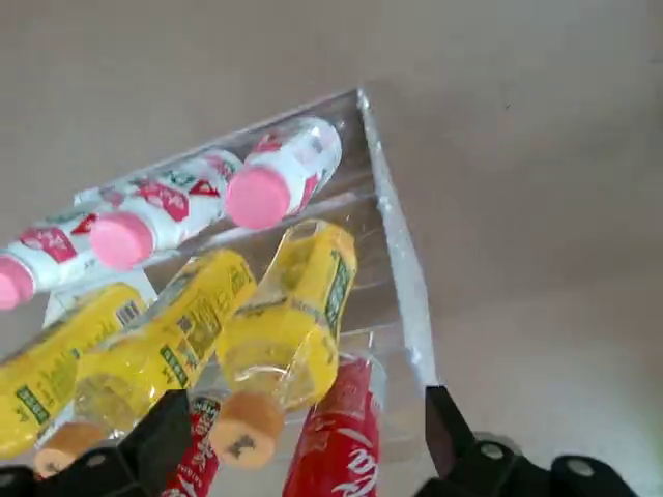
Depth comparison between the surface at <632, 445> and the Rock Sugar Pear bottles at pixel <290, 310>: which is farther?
The surface at <632, 445>.
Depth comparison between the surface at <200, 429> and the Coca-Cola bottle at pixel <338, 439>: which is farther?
The surface at <200, 429>.
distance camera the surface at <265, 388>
17.8 centimetres.
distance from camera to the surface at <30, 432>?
28.5 centimetres.
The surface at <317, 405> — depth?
25.5 centimetres.
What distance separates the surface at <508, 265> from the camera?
44.8 centimetres.
